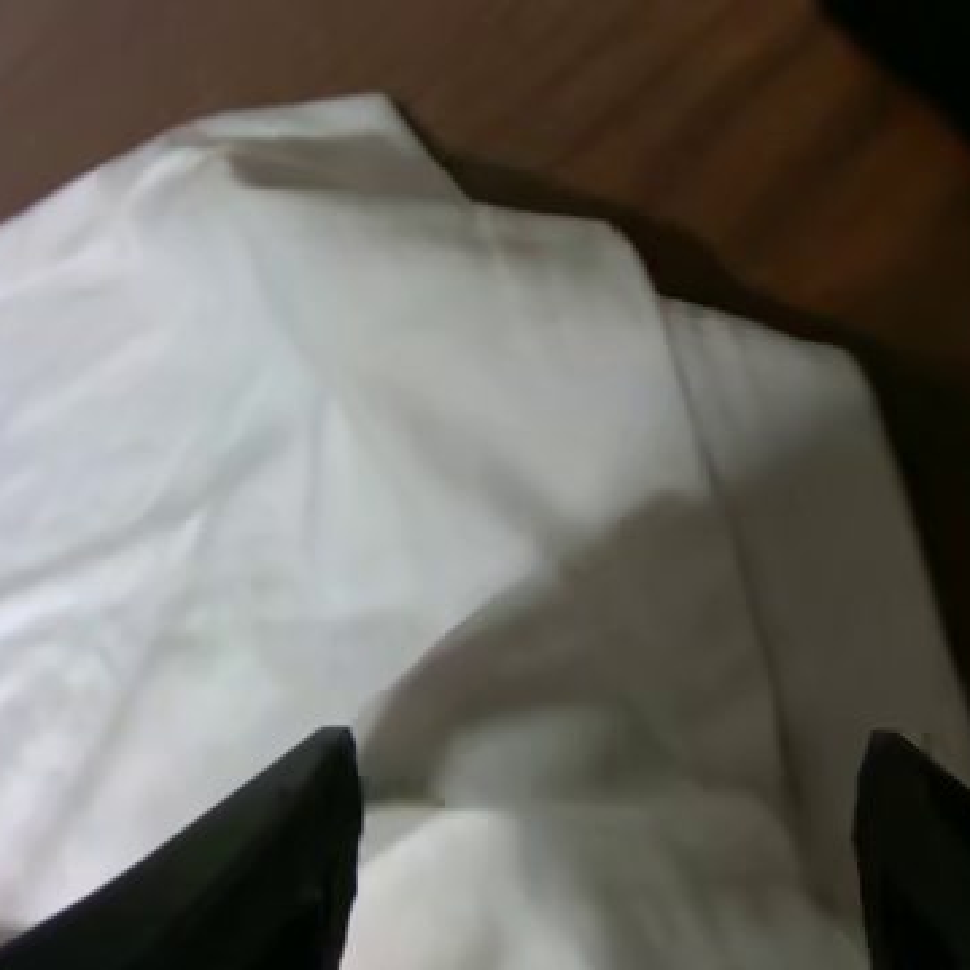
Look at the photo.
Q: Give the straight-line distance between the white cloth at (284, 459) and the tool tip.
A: 110 millimetres
